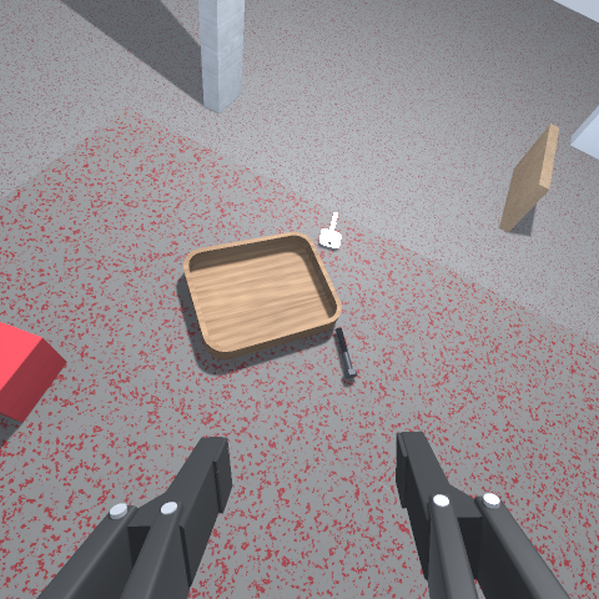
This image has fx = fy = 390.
(1) What depth would a depth sensor at the camera report for the tray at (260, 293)? Tell me briefly.
Solution: About 43.9 cm.
(2) What depth would a depth sensor at the camera report for the key? Tell me briefly.
Solution: About 50.3 cm.
(3) What depth would a depth sensor at the camera report for the bolt? Tell me briefly.
Solution: About 41.9 cm.
(4) What depth would a depth sensor at the camera report for the point at (250, 517)? Tell me briefly.
Solution: About 33.6 cm.
(5) What depth would a depth sensor at the camera report for the point at (13, 468)? Tell me briefly.
Solution: About 31.4 cm.
(6) What depth would a depth sensor at the camera report for the point at (201, 406)? Tell me briefly.
Solution: About 37.0 cm.
